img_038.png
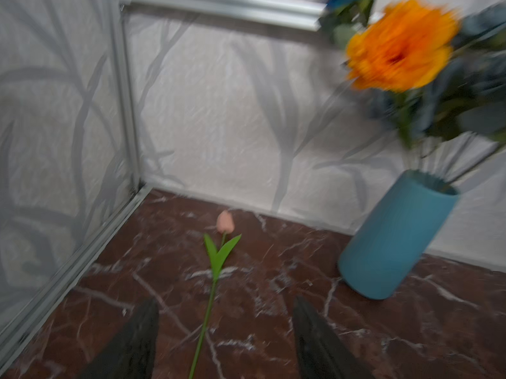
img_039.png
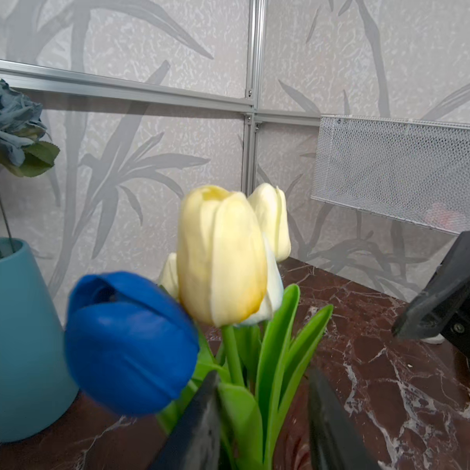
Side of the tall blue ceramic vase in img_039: left.
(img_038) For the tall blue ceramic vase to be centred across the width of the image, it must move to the left.
